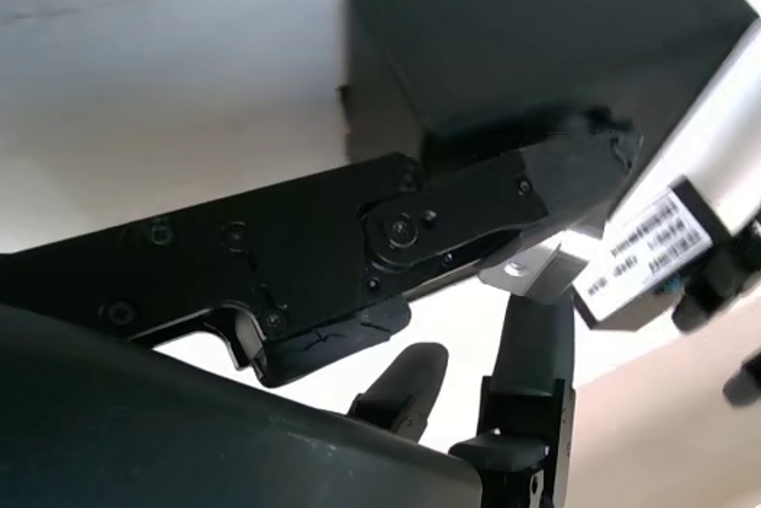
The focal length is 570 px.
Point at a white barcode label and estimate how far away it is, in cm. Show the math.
Location: (641, 253)
Endpoints: (581, 294), (693, 216)
Apparent size = √((693 - 581)² + (294 - 216)²) = 136 px
True size ≈ 7.3 cm
Depth = focal length · true size / apparent size = 570 · 7.3 / 136 = 30.6 cm
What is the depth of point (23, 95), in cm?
11.4
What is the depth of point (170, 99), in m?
0.130
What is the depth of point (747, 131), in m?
0.295
